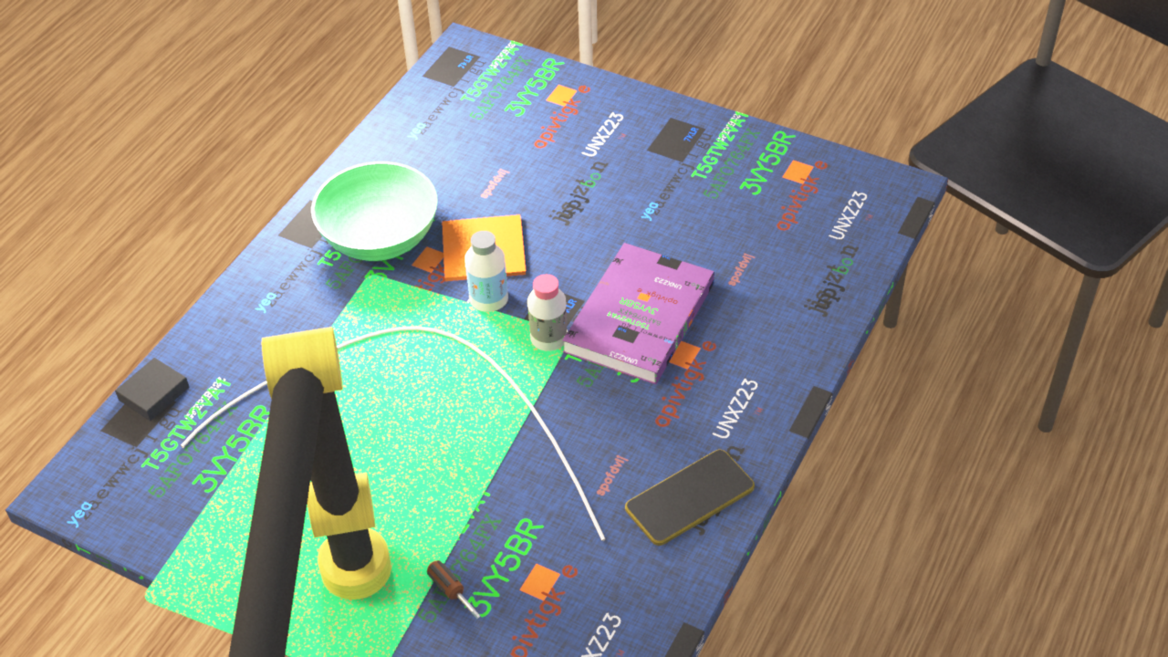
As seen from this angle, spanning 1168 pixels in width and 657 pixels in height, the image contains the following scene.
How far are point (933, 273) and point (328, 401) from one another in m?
2.11

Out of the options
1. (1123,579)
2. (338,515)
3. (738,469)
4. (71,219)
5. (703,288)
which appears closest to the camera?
(338,515)

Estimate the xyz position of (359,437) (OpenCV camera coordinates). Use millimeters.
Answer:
(-265, 129, 1861)

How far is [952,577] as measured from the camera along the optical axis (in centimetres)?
281.7

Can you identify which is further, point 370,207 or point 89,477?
point 370,207

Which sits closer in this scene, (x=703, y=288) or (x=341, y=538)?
(x=341, y=538)

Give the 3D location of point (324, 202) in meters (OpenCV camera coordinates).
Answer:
(-0.341, -0.166, 2.068)

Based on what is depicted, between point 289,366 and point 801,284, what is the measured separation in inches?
32.41

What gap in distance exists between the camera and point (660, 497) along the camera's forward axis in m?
1.78

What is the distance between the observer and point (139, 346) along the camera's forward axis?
3.23 metres

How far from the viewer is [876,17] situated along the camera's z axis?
389.1 cm

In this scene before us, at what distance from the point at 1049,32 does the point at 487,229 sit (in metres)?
1.42

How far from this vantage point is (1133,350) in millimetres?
3157

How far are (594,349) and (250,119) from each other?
202.1 centimetres

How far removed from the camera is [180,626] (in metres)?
2.79

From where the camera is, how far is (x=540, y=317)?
1898mm

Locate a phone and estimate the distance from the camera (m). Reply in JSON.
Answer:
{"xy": [689, 496], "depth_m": 1.784}

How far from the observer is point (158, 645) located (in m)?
2.77
